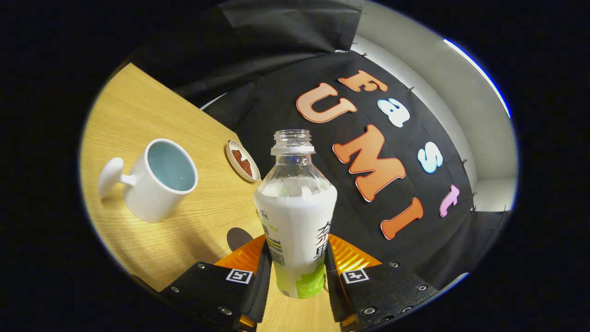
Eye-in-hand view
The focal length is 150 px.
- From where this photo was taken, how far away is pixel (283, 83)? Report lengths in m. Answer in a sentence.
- In this image, the depth of pixel (283, 83) is roughly 0.861 m.
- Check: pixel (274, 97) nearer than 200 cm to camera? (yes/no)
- Yes
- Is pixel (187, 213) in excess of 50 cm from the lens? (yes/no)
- No
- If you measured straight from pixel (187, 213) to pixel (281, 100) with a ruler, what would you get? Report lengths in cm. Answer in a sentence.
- Pixel (187, 213) and pixel (281, 100) are 86.0 cm apart.
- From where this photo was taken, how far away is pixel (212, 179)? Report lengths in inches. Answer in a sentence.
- The camera is separated from pixel (212, 179) by 14.9 in.
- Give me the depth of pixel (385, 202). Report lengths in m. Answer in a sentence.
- Seen from the camera, pixel (385, 202) lies at a depth of 0.671 m.
